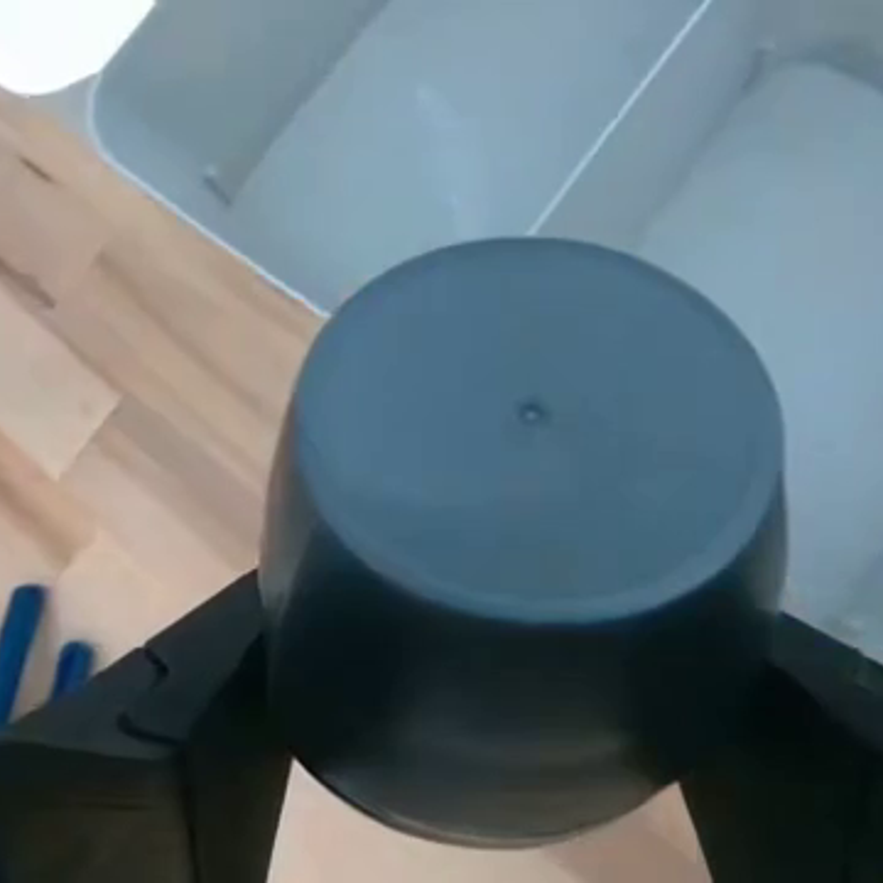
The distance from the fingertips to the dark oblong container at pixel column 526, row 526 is 0.047 m.
